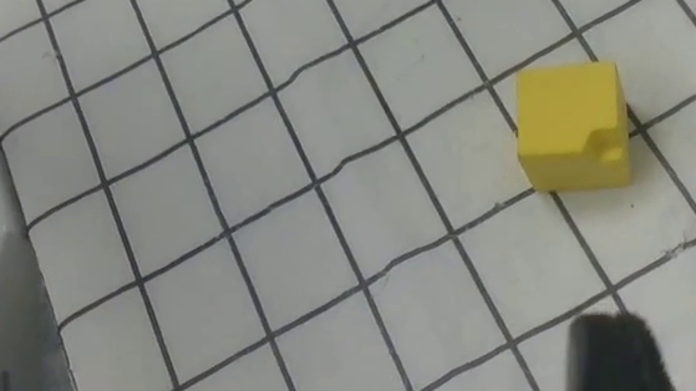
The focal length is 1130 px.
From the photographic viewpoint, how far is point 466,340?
0.404 metres

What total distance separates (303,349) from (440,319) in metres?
0.053

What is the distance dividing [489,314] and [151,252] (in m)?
0.143

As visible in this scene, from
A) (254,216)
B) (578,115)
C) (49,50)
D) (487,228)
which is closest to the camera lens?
(578,115)

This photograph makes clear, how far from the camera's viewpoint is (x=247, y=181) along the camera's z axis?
0.460 m

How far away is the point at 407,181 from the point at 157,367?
119 millimetres

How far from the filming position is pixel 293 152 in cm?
45.7

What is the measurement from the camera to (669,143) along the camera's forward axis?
0.406 meters

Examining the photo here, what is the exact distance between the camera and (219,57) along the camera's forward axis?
48.7 cm

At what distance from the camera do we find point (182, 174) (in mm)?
471

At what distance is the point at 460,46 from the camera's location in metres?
0.450

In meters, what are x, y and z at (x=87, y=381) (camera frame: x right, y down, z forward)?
(-0.100, 0.072, 0.450)

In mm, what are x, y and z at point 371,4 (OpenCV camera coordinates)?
(10, -81, 472)

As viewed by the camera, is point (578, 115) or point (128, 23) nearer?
point (578, 115)

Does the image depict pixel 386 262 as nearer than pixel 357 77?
Yes

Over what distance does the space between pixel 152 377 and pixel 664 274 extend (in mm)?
195

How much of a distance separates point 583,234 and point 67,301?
20.9 cm

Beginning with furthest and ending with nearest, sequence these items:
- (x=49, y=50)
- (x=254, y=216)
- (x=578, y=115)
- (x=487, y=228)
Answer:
(x=49, y=50) → (x=254, y=216) → (x=487, y=228) → (x=578, y=115)

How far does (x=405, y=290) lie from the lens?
16.50 inches

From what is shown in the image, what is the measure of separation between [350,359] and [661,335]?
0.366ft

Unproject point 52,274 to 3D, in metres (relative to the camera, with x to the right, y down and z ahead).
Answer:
(-0.121, 0.032, 0.474)

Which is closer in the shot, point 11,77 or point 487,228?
point 487,228

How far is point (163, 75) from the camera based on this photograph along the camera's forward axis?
0.493 m
